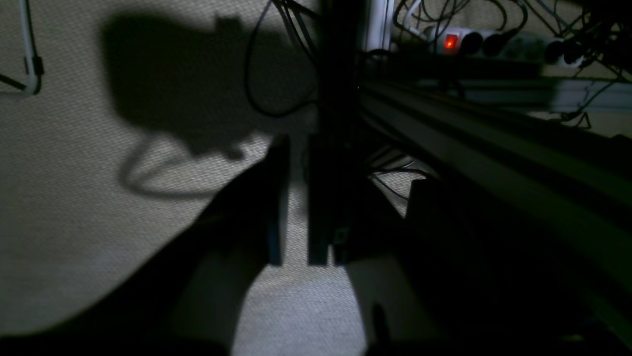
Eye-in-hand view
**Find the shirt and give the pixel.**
Shirt not found.

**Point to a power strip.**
<480, 41>

